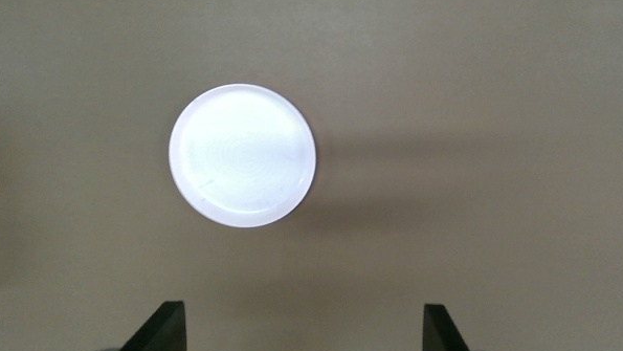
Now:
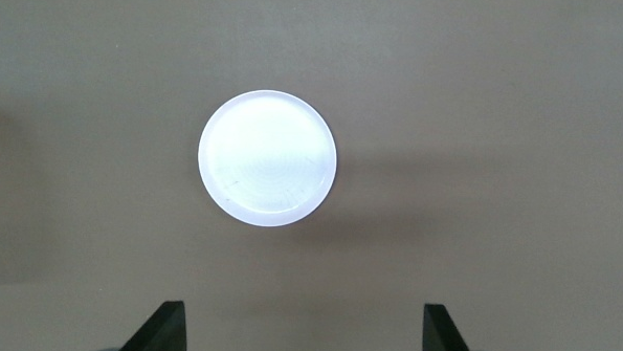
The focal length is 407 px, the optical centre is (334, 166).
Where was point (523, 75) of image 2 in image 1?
[512, 63]
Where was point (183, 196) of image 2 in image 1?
[157, 196]
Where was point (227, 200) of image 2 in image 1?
[202, 200]
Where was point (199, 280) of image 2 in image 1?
[177, 282]
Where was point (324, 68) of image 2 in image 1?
[300, 59]
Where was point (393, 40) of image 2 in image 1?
[373, 27]
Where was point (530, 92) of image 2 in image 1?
[520, 81]
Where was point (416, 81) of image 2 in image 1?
[398, 71]
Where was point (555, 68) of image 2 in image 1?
[546, 55]
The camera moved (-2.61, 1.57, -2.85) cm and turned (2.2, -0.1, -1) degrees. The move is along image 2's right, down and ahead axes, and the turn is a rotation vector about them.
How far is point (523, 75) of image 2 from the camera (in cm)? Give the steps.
In image 1: (512, 63)
Lens distortion: small
Without the rotation = (512, 63) rotated by (-2.2, 0.1, 1) degrees = (513, 82)
Parallax in x = 513 - 523 = -10 px
Pixels from centre = 513 - 334 = 179 px
Depth = (focal length * move right - pixels from centre * move ahead) / parallax = (407 * (-2.61) - 179 * (-2.85)) / (-10) = (-1062.27 - (-510.15)) / (-10) = -552.12 / (-10) = 55.2 cm
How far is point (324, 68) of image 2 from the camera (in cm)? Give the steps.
In image 1: (300, 59)
Lens distortion: small
Without the rotation = (300, 59) rotated by (-2.2, 0.1, 1) degrees = (303, 75)
Parallax in x = 303 - 324 = -21 px
Pixels from centre = 303 - 334 = -31 px
Depth = (focal length * move right - pixels from centre * move ahead) / parallax = (407 * (-2.61) - (-31) * (-2.85)) / (-21) = (-1062.27 - 88.35) / (-21) = -1150.62 / (-21) = 54.8 cm
